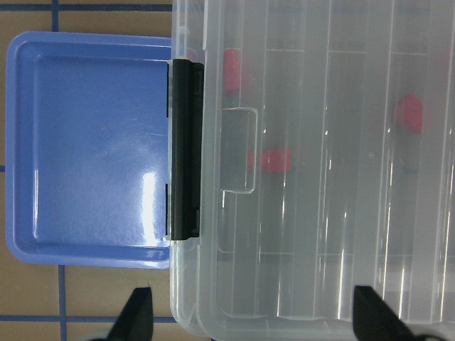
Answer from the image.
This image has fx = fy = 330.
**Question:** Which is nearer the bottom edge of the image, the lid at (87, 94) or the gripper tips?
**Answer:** The gripper tips.

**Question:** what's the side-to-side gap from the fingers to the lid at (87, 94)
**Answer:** 224mm left.

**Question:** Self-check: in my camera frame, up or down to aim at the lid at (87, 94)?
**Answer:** Up.

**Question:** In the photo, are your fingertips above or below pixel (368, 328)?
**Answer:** Above.

